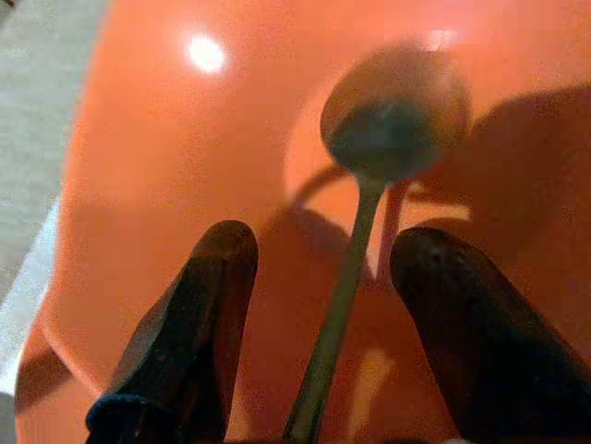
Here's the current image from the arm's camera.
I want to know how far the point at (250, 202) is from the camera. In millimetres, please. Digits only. 143
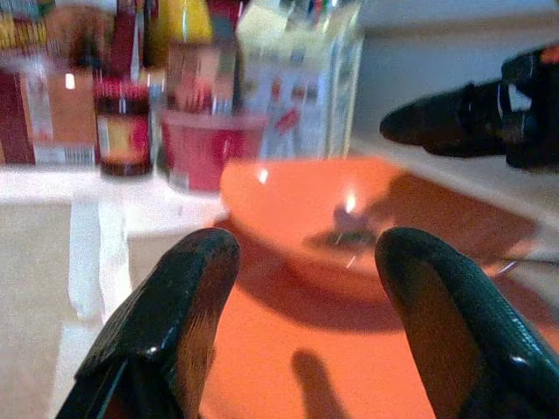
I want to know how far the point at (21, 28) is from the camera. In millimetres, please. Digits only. 344
